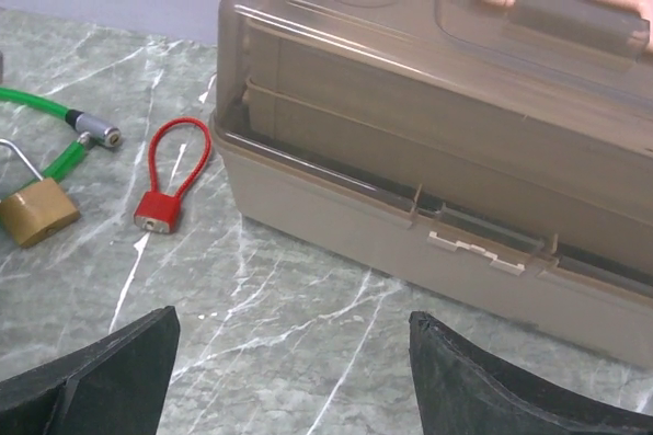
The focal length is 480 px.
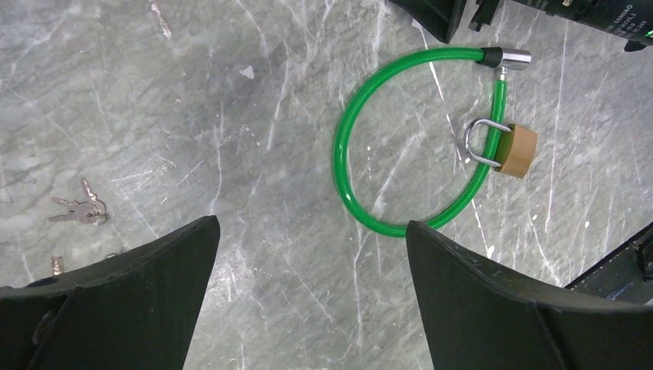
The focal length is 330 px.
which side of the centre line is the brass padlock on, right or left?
right
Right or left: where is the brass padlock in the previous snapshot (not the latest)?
left
